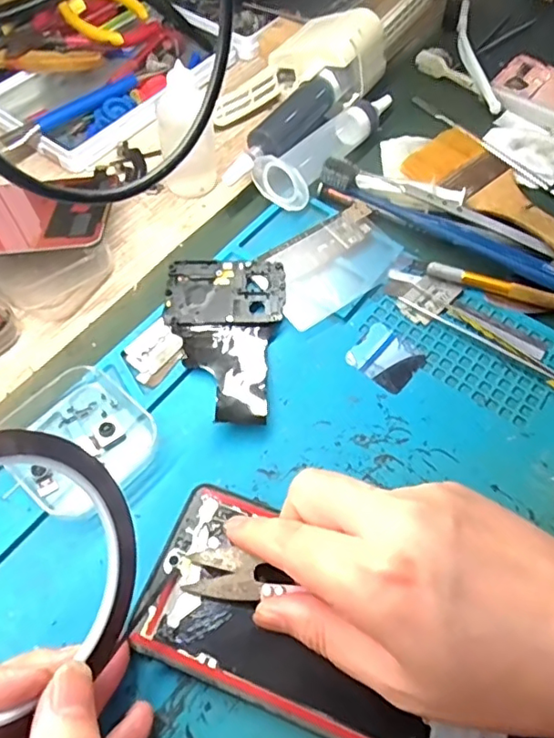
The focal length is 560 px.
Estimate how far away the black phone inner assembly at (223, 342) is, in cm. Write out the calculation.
Opposite edges: (228, 261), (229, 423)
Real size ≈ 9.0 cm
Size in pixels = sqrt((229 - 228)^2 + (423 - 261)^2) = 162 px
Distance from the camera = focal length * real size / size in pixels = 560 * 9.0 / 162 = 31.1 cm
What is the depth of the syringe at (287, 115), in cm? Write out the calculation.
Opposite edges: (222, 177), (360, 69)
Real size ≈ 11.9 cm
Size in pixels = sqrt((360 - 222)^2 + (177 - 69)^2) = 175 px
Distance from the camera = focal length * real size / size in pixels = 560 * 11.9 / 175 = 38.1 cm
